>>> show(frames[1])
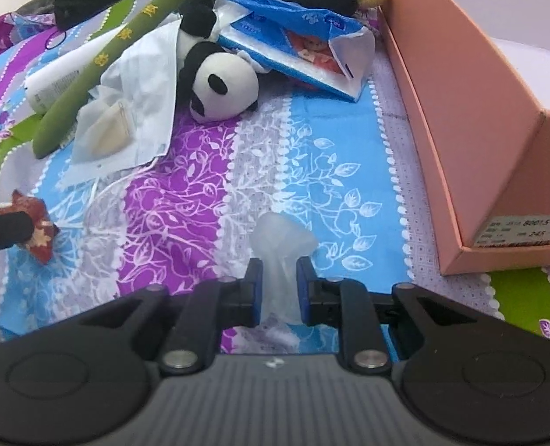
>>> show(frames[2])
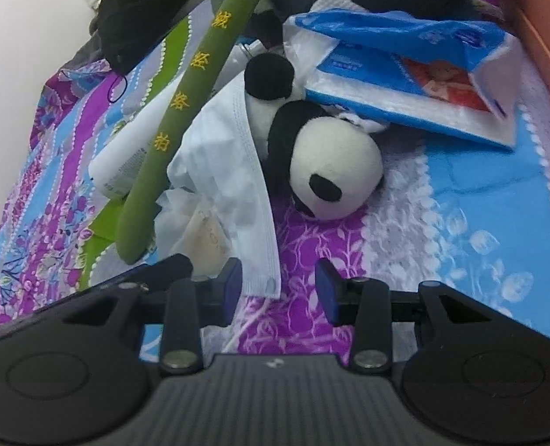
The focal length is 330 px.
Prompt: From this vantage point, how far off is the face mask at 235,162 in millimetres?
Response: From the viewpoint of this photo, the face mask at 235,162 is 196mm away.

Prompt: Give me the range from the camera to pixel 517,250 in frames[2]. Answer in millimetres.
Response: From where the picture was taken, pixel 517,250 in frames[2] is about 135mm away.

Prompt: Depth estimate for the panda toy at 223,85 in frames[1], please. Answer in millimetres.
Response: The camera sees the panda toy at 223,85 in frames[1] at a depth of 225mm.

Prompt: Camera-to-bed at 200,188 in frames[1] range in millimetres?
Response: Relative to the camera, the bed at 200,188 in frames[1] sits at a depth of 227mm.

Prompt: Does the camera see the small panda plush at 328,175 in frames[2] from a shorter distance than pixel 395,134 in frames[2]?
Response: yes

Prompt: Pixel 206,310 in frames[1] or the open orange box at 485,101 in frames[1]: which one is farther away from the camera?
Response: Comparing the open orange box at 485,101 in frames[1] and pixel 206,310 in frames[1], the more distant object is the open orange box at 485,101 in frames[1].

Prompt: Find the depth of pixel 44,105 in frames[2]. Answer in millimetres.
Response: From the lens, pixel 44,105 in frames[2] is about 674mm away.

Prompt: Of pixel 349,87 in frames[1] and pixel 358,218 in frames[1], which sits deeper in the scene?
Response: Between pixel 358,218 in frames[1] and pixel 349,87 in frames[1], the one that lies farther from the camera is pixel 349,87 in frames[1].

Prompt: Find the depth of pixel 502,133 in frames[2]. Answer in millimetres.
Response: The camera sees pixel 502,133 in frames[2] at a depth of 155mm.

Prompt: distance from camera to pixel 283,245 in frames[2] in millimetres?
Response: The camera is separated from pixel 283,245 in frames[2] by 210mm.

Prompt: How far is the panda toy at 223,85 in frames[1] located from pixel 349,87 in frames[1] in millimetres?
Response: The panda toy at 223,85 in frames[1] and pixel 349,87 in frames[1] sit about 112mm from each other.

